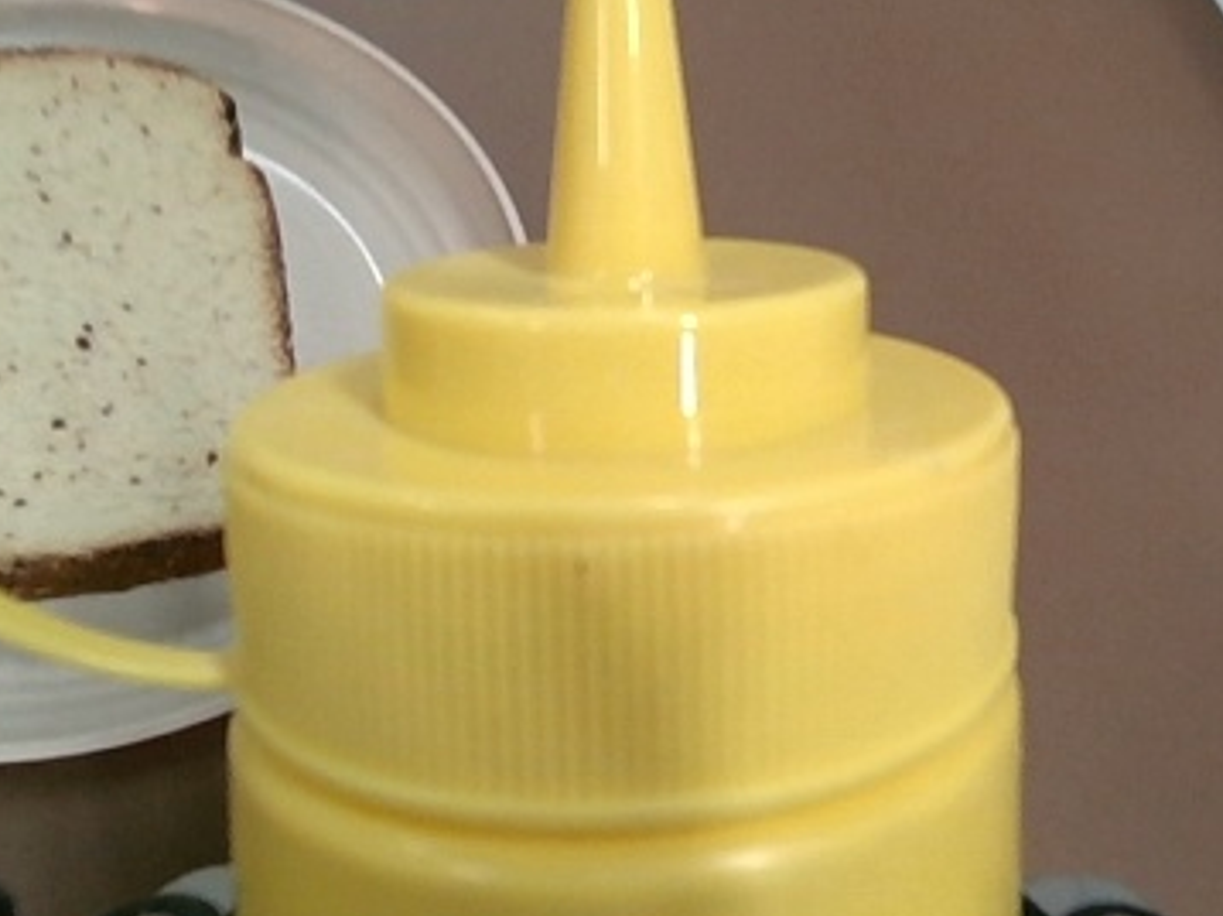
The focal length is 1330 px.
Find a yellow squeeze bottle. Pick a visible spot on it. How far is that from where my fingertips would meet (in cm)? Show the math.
Where the fingertips would meet: pixel (686, 798), depth: about 16.4 cm
Yellow squeeze bottle: pixel (623, 616), depth: about 7.7 cm
Ahead = object depth - fingertip depth = 7.7 - 16.4 = -8.7 cm
Right of the fingertips: about 0.2 cm
Down from the fingertips: about -4.2 cm
Total distance = sqrt(ahead^2 + right^2 + down^2) = sqrt((-8.7)^2 + 0.2^2 + (-4.2)^2) = 9.7 cm
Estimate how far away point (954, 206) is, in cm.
40.8
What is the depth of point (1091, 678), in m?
0.329
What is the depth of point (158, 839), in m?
0.246
